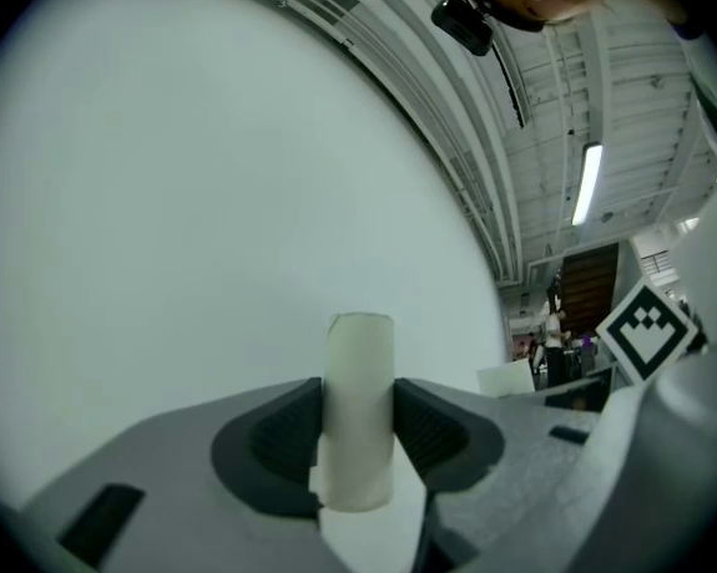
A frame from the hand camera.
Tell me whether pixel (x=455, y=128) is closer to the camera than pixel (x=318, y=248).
No.
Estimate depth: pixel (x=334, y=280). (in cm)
29.2 centimeters.
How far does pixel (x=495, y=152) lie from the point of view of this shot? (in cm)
107.6 centimeters.
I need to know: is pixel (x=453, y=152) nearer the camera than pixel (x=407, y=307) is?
No.
